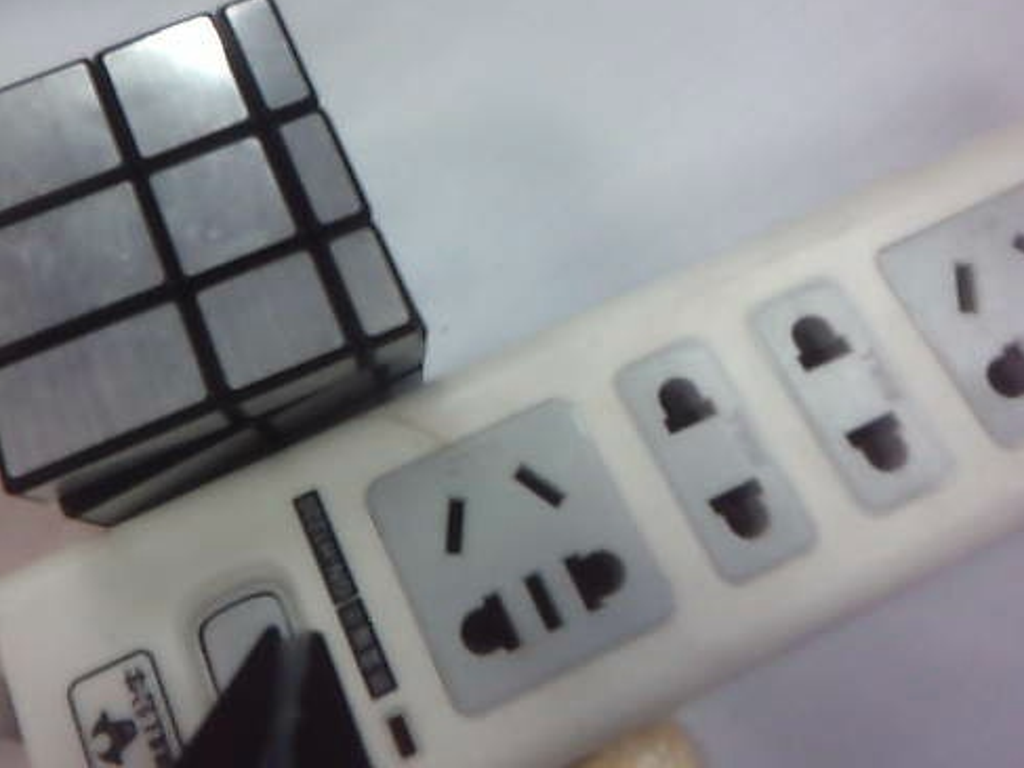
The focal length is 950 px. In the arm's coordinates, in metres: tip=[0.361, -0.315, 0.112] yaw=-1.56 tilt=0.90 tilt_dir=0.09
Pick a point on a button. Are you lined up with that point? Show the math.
Button: pixel (234, 630)
Spot straight below the gripper: (346, 651)
Gap right in the image ≈ -0.016 m
Gap up in the image ≈ 0.002 m
Image right, in the arm's axes = (cos(yaw), sin(yaw)) = (cos(-1.56), sin(-1.56)) = (0.011, -1.000)
Image up, in the arm's axes = (-sin(yaw), cos(yaw)) = (1.000, 0.011)
Move = gap right × image right + gap up × image up = -0.016 × (0.011, -1.000) + 0.002 × (1.000, 0.011) = (0.002, 0.016) m
Goal = tip + move = (0.361, -0.315) + (0.002, 0.016) = (0.363, -0.299) m
Distance to move = √(0.002² + 0.016²) = 0.016 m
Lined up (within 0.02 m)? 0.016 < 0.02, so yes
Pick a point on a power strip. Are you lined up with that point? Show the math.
Power strip: pixel (600, 520)
Spot straight below the gripper: (346, 651)
Gap right in the image ≈ 0.035 m
Gap up in the image ≈ 0.018 m
Image right, in the arm's axes = (cos(yaw), sin(yaw)) = (cos(-1.56), sin(-1.56)) = (0.011, -1.000)
Image up, in the arm's axes = (-sin(yaw), cos(yaw)) = (1.000, 0.011)
Move = gap right × image right + gap up × image up = 0.035 × (0.011, -1.000) + 0.018 × (1.000, 0.011) = (0.018, -0.035) m
Goal = tip + move = (0.361, -0.315) + (0.018, -0.035) = (0.379, -0.350) m
Distance to move = √(0.018² + (-0.035)²) = 0.039 m
Lined up (within 0.02 m)? 0.039 ≥ 0.02, so no
